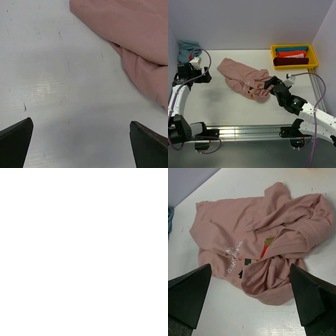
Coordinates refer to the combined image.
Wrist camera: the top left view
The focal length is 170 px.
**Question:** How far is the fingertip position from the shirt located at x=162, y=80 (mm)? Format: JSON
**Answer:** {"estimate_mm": 203}

